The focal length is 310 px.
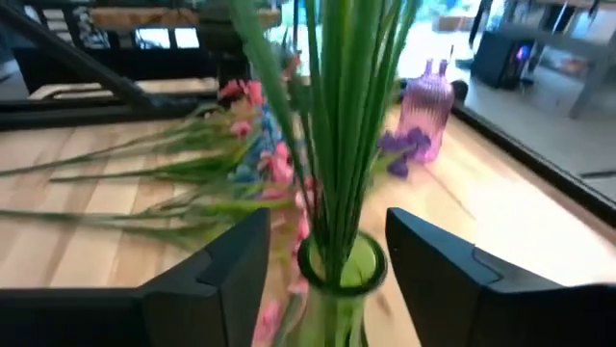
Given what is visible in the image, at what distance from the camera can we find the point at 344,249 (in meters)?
0.112

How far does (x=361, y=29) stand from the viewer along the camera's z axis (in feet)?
0.263

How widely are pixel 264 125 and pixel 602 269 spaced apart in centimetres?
35.2

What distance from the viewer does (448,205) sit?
34.8 cm

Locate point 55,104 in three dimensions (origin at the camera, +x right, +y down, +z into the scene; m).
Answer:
(-0.392, -0.101, 0.482)

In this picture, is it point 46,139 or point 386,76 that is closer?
point 386,76

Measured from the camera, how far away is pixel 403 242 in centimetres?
9.2

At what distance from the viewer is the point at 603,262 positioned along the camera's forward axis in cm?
28.8

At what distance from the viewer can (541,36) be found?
2.722m

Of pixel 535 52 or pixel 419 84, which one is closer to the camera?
pixel 419 84

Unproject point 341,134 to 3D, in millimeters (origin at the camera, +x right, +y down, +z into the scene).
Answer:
(10, -10, 92)

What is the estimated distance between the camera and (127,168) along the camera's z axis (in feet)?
1.249

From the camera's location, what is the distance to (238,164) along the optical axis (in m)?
0.350

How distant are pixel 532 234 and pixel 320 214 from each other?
1.018 feet

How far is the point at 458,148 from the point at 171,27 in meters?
1.280

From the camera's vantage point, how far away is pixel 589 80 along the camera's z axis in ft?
7.968

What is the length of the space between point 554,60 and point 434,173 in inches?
126.20

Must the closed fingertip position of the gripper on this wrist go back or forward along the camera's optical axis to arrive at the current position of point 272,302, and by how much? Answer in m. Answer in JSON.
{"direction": "forward", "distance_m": 0.133}

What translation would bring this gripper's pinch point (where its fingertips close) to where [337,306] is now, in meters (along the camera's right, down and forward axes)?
(0.001, 0.034, 0.009)

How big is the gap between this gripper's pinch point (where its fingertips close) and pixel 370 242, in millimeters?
31

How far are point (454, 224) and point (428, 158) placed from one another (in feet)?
0.381

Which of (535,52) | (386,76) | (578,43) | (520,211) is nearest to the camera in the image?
(386,76)

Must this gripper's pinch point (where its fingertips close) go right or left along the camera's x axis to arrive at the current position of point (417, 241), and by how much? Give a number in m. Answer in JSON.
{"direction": "right", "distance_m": 0.019}

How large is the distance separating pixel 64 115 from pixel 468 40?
15.184 feet

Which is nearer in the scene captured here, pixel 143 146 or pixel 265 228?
pixel 265 228

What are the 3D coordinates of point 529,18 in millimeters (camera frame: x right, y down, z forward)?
(2134, -1438, 2952)

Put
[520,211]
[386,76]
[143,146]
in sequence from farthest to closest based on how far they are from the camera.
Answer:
[143,146]
[520,211]
[386,76]
